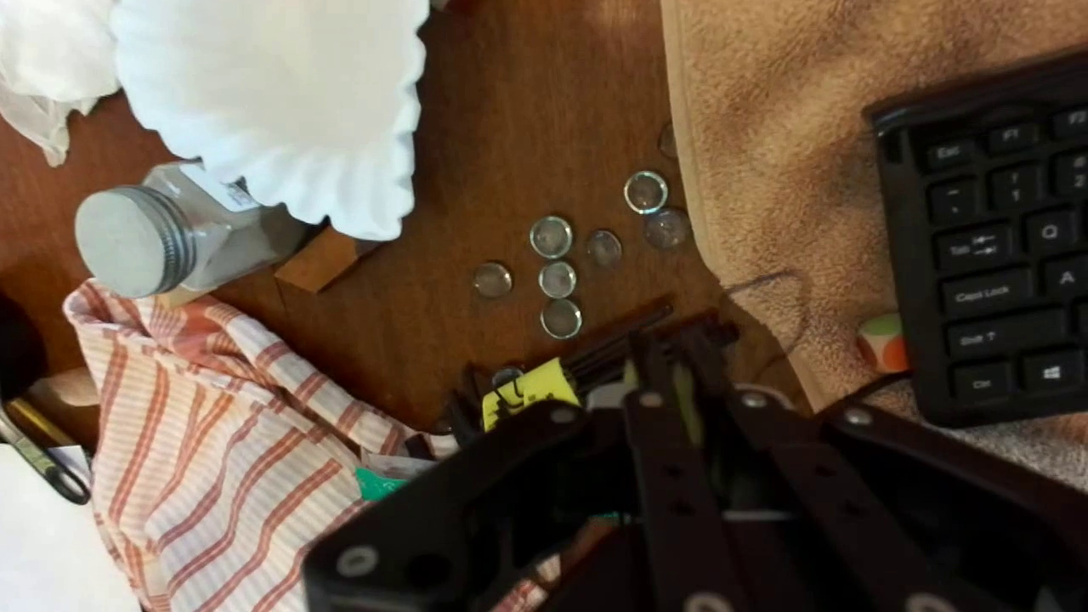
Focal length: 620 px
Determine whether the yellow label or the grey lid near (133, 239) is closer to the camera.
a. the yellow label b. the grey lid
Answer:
b
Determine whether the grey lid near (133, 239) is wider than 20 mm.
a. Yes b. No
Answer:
a
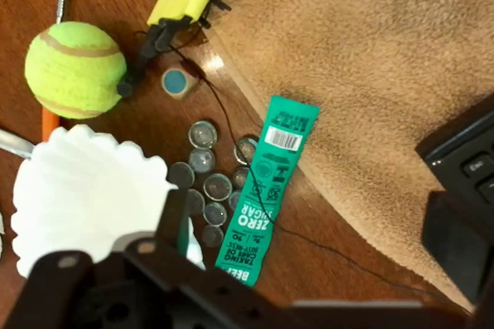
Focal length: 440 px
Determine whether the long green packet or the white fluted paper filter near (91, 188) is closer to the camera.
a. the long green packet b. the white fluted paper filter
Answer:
a
